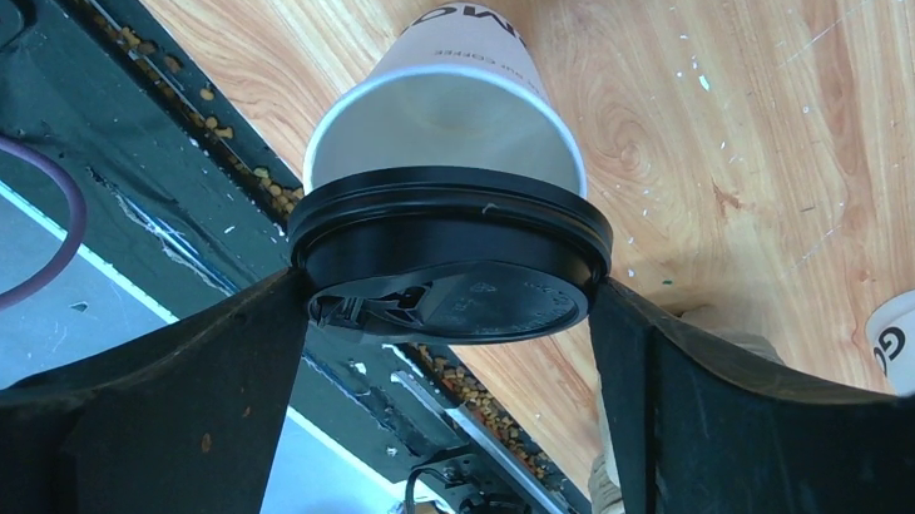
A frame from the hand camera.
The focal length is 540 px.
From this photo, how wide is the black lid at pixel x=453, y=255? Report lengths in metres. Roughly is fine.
0.08
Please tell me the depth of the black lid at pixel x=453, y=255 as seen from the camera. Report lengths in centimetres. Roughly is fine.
12
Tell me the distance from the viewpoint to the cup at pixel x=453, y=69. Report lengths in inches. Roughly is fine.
6
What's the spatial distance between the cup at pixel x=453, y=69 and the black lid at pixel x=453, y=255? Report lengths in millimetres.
55
